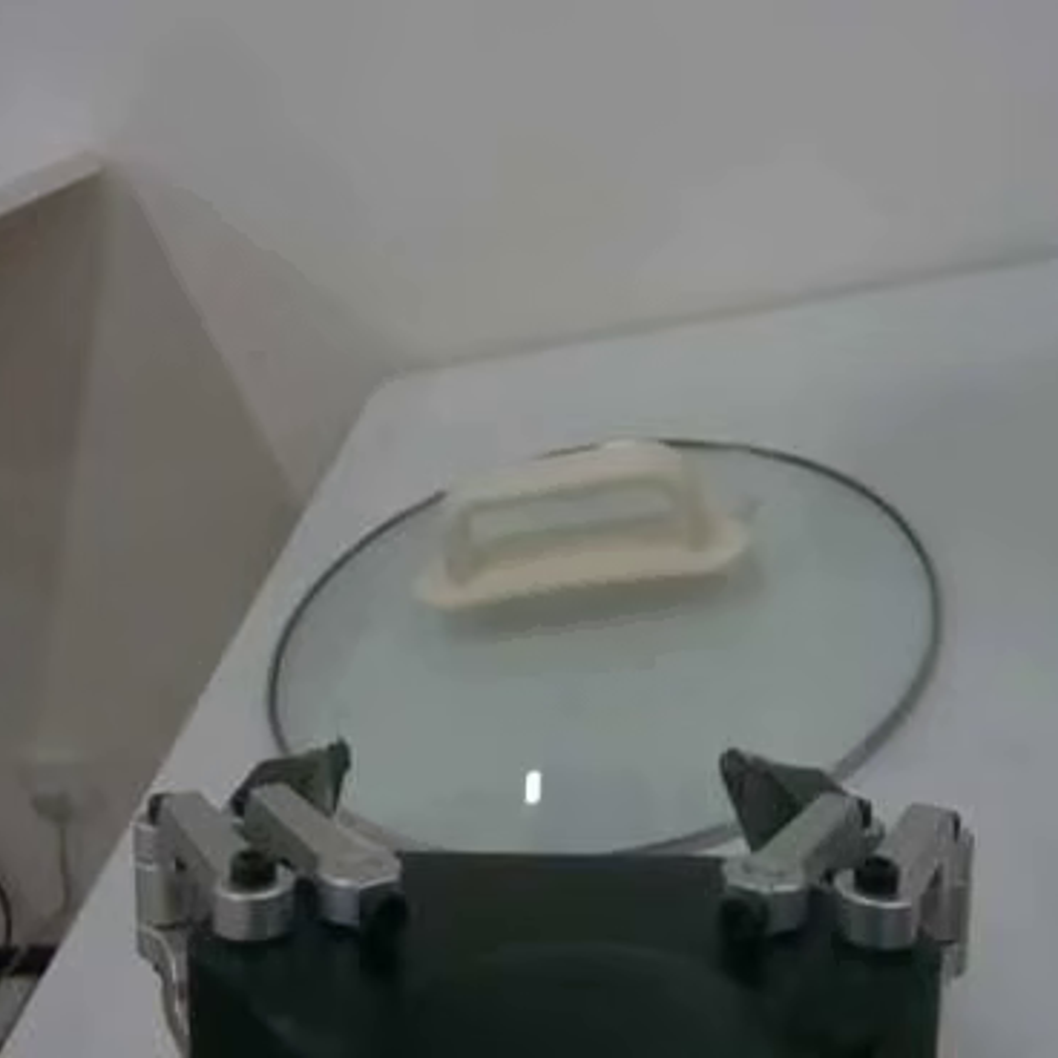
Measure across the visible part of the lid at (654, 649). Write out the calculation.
Physical size: about 26.6 cm
Edge pixels: (278, 735), (937, 586)
Size in the image = sqrt((937 - 278)^2 + (735 - 586)^2) = 676 px
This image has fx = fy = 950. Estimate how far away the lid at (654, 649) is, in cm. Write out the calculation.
Depth = focal length * physical size / size in the image = 950 * 26.6 / 676 = 37.4 cm
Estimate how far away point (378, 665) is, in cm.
40.7
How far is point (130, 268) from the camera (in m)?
0.726
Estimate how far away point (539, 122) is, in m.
0.626
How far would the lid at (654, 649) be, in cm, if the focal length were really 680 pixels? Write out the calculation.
Depth = focal length * physical size / size in the image = 680 * 26.6 / 676 = 26.8 cm
